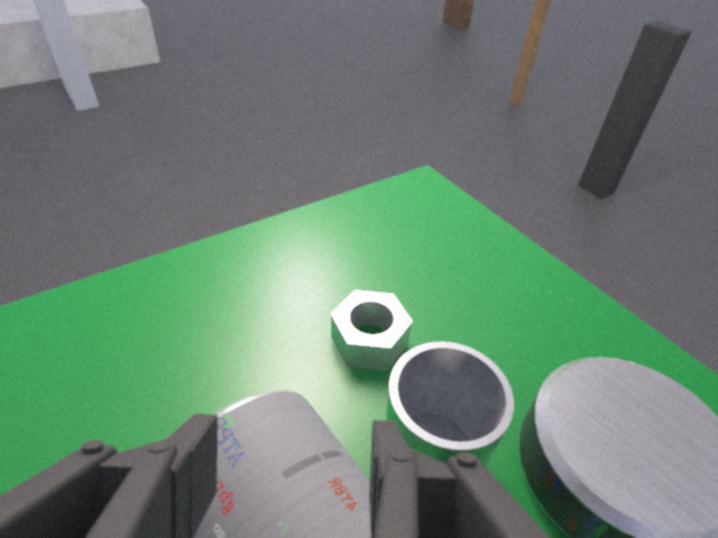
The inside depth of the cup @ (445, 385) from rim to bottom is 0.050 m.
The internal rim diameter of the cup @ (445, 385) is 0.042 m.
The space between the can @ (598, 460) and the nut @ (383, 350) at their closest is 0.071 m.
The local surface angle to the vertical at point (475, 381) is 1°.
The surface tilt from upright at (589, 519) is 0°.
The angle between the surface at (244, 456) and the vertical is 84°.
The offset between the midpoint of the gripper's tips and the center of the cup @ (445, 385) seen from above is 0.069 m.
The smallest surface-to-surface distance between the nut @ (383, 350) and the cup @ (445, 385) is 0.029 m.
